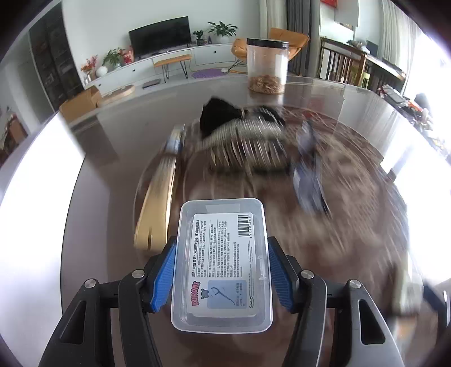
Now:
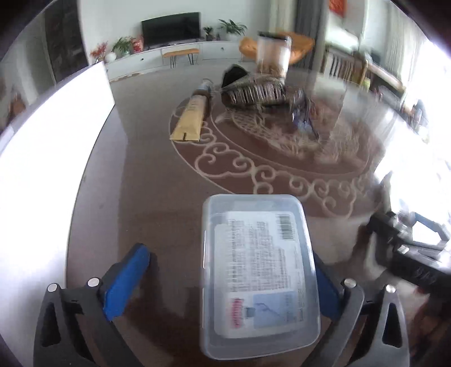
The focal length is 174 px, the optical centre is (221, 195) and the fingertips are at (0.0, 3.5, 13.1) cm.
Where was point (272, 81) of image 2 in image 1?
[262, 135]
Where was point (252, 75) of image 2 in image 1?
[235, 123]
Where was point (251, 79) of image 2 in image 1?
[234, 131]
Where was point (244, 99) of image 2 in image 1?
[227, 162]
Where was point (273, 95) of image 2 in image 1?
[266, 155]
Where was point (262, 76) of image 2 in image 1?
[248, 128]
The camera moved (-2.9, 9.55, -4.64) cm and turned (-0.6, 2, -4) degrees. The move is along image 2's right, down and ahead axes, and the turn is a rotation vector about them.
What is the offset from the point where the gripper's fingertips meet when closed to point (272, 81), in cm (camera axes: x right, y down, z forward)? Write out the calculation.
In image 1: (262, 135)
Lens distortion: too large to triangulate
Depth by eye ≈ 17.7 cm
Right of the camera ≈ 6.4 cm
Down from the camera ≈ -14.3 cm
From the fingertips = (right, down, depth) - fingertips = (6.4, -14.3, 17.7) - (0.0, 3.5, 13.1) = (6.4, -17.8, 4.6) cm
If I closed now, would that point be between the fingertips? no
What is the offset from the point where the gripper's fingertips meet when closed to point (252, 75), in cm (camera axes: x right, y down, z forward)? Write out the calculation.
In image 1: (235, 123)
Lens distortion: too large to triangulate
Depth by eye ≈ 18.1 cm
Right of the camera ≈ 4.0 cm
Down from the camera ≈ -15.4 cm
From the fingertips = (right, down, depth) - fingertips = (4.0, -15.4, 18.1) - (0.0, 3.5, 13.1) = (4.0, -18.9, 5.0) cm
If I closed now, would that point be between the fingertips? no
